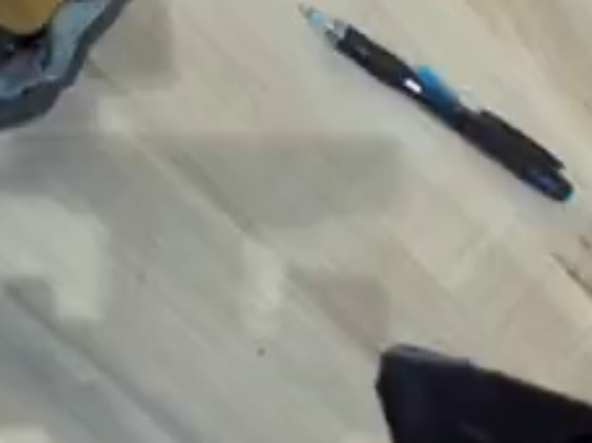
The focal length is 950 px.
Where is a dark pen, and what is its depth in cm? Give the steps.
Pixel: (439, 97)
Endpoints: (313, 9), (573, 192)
Apparent size = sqrt((573 - 313)^2 + (192 - 9)^2) = 318 px
Actual size ≈ 14.2 cm
Distance = focal length * actual size / apparent size = 950 * 14.2 / 318 = 42.4 cm
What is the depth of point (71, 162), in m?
0.399
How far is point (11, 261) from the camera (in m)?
0.405
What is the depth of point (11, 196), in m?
0.399
